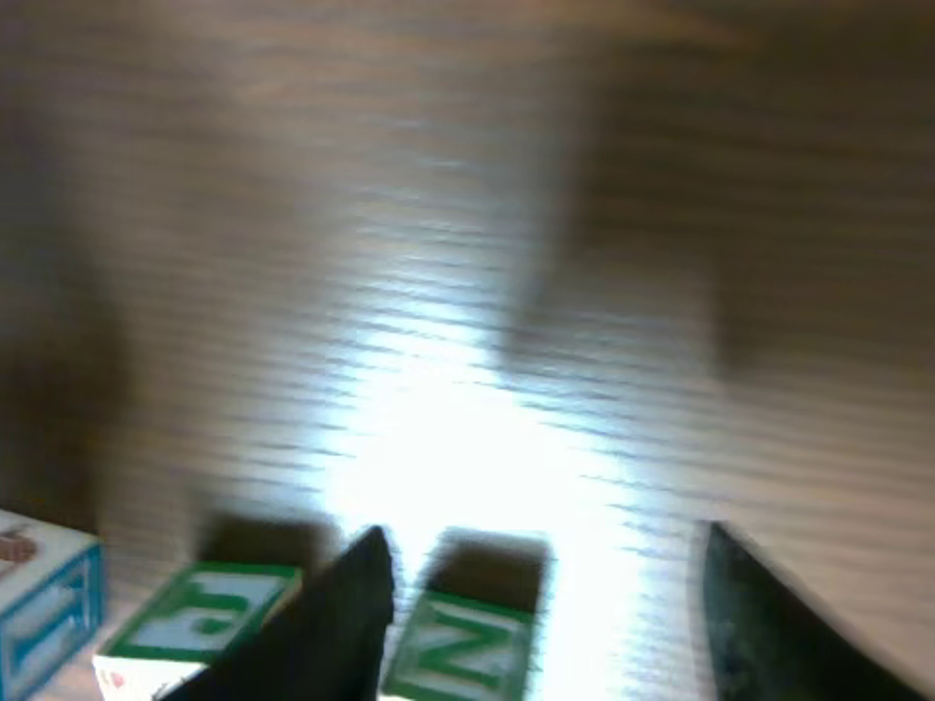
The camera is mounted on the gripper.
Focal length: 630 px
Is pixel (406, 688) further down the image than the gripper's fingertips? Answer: Yes
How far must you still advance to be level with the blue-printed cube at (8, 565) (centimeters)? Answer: 3.3 centimeters
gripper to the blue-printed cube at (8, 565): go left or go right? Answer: Left
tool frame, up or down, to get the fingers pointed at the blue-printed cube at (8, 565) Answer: Down
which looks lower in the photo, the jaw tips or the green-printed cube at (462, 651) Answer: The green-printed cube at (462, 651)
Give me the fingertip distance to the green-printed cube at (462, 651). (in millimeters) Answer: 47 millimeters
